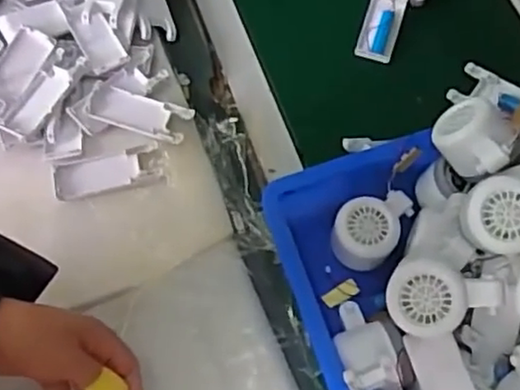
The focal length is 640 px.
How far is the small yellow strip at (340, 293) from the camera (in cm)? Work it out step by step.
Endpoints: (325, 304), (357, 283)
Actual size: about 3.5 cm
Size in pixels = sqrt((357 - 325)^2 + (304 - 283)^2) = 38 px
Depth = focal length * actual size / size in pixels = 640 * 3.5 / 38 = 58.9 cm
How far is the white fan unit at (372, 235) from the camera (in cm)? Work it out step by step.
Endpoints: (336, 214), (413, 214)
Actual size: about 7.0 cm
Size in pixels = 413 - 336 = 77 px
Depth = focal length * actual size / size in pixels = 640 * 7.0 / 77 = 58.2 cm
